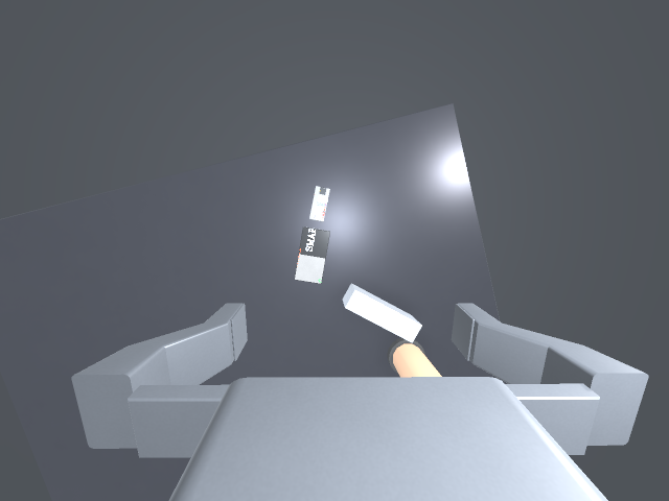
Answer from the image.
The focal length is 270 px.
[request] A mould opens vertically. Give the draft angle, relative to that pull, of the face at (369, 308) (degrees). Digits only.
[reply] 90
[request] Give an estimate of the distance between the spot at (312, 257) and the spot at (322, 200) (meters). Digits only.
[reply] 0.246
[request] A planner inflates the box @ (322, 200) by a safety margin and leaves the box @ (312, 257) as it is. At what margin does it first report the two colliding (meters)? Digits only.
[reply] 0.018
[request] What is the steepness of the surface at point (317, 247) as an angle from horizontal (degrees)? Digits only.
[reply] 0
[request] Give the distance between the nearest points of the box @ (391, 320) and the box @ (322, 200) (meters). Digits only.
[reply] 0.161
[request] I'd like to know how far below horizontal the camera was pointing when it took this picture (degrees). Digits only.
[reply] 85
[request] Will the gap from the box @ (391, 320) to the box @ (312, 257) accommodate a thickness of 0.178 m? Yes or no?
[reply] no
